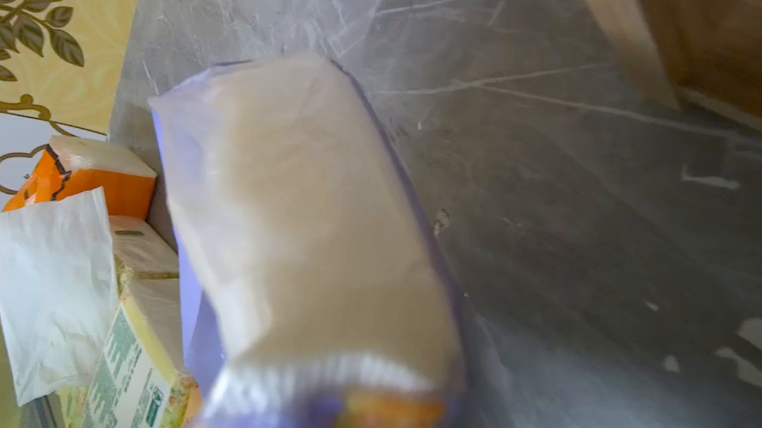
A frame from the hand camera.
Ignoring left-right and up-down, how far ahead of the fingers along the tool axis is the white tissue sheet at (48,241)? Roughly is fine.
157 mm or so.

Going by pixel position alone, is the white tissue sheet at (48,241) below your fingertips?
No.

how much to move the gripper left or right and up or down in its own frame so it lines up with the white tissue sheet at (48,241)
Shift 186 mm to the left and 75 mm down.

